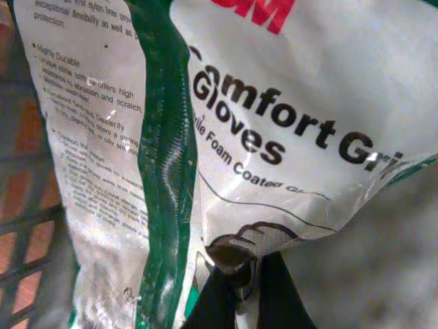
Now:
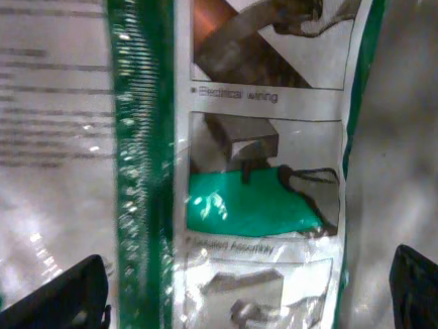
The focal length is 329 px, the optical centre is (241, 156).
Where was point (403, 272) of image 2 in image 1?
on the gripper
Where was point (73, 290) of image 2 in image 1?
on the gripper
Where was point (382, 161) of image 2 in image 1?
out of view
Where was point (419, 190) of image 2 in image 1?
out of view
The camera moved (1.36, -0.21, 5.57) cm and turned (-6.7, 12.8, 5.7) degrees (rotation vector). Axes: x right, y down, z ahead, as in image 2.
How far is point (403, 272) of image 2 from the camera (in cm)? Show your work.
In image 1: it moves with the camera, so can't triangulate
Depth ≈ 8.5 cm
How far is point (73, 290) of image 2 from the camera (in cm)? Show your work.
In image 1: it moves with the camera, so can't triangulate
Depth ≈ 7.3 cm
